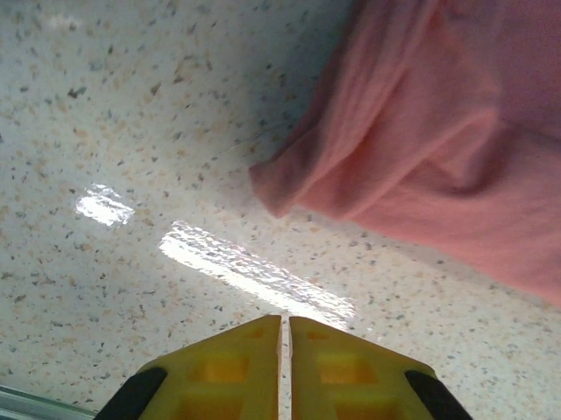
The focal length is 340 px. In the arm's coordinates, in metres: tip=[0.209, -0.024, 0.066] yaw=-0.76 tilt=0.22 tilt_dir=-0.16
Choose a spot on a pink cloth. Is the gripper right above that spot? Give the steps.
Pink cloth: at (425, 142)
Spot straight below the gripper: (261, 243)
Error right in the image: about 0.042 m
Error up in the image: about 0.050 m
Image right, in the arm's axes = (cos(yaw), sin(yaw)) = (cos(-0.76), sin(-0.76)) = (0.725, -0.689)
Image up, in the arm's axes = (-sin(yaw), cos(yaw)) = (0.689, 0.725)
Move = error right * image right + error up * image up = 0.042 * (0.725, -0.689) + 0.050 * (0.689, 0.725) = (0.065, 0.007) m
New position = tip + move = (0.209, -0.024) + (0.065, 0.007) = (0.274, -0.017) m
Distance to move = sqrt(0.065^2 + 0.007^2) = 0.065 m
Lined up (within 0.02 m)? 0.065 >= 0.02, so no
